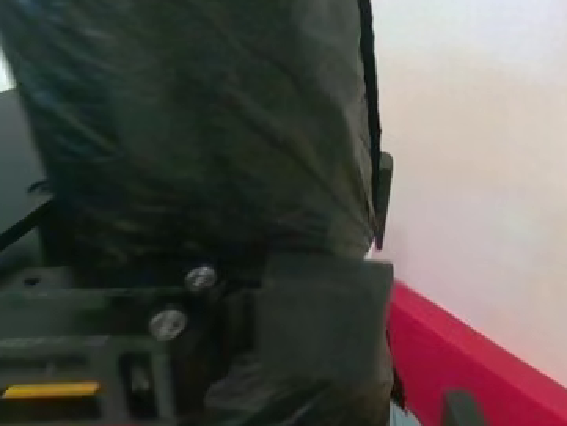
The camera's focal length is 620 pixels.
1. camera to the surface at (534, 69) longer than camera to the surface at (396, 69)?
No.
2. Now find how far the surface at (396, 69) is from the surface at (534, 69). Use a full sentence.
The distance of the surface at (534, 69) from the surface at (396, 69) is about 2.4 in.
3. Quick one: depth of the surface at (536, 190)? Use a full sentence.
The range from the camera to the surface at (536, 190) is 9.6 in.
